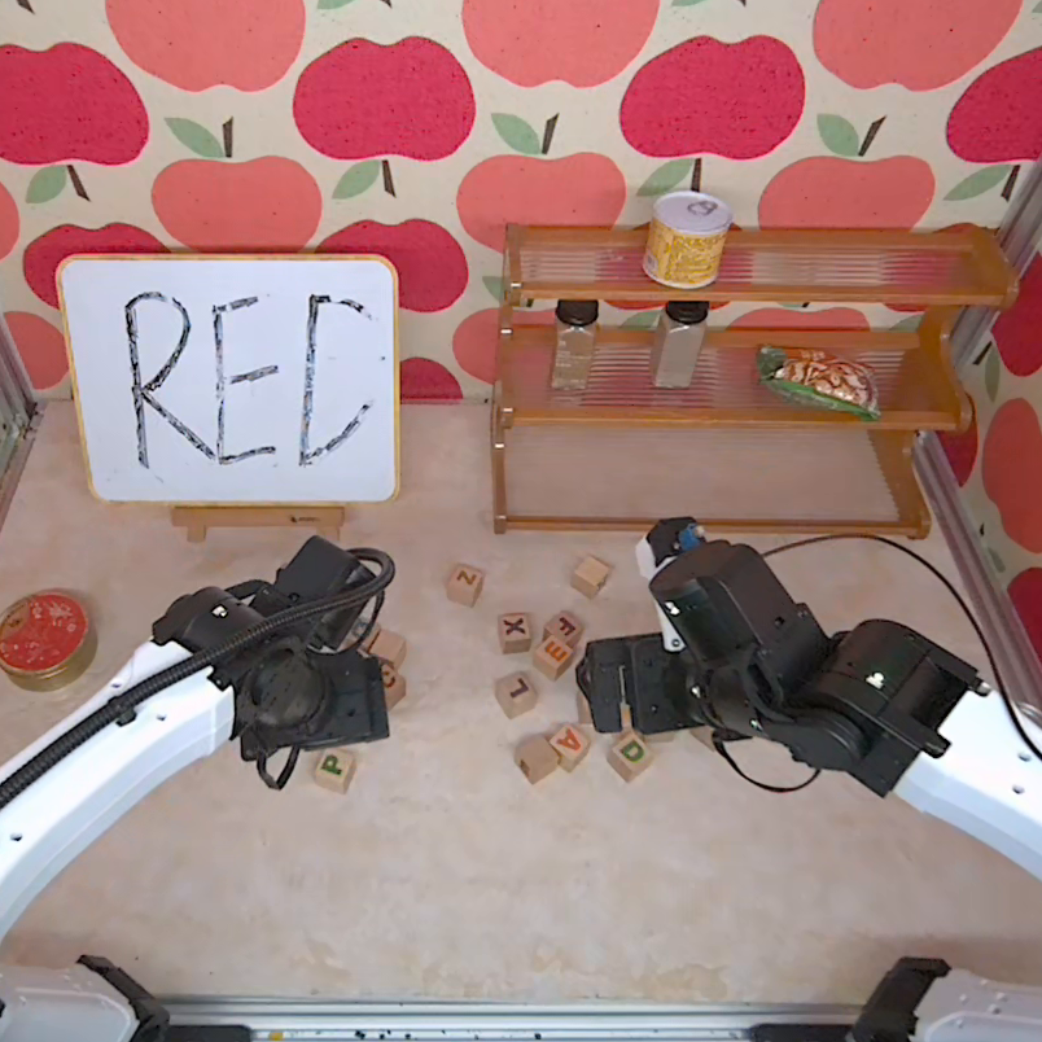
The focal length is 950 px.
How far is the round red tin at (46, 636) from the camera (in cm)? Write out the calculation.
Actual size: about 9.7 cm
Edge pixels: (10, 672), (81, 600)
Size in the image = sqrt((81 - 10)^2 + (672 - 600)^2) = 101 px
Distance = focal length * actual size / size in the image = 950 * 9.7 / 101 = 91.2 cm
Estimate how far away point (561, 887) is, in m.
0.850
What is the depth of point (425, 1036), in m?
0.787
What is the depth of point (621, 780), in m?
0.911
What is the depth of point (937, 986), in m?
0.656
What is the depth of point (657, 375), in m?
1.024
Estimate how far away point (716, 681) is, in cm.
60.5
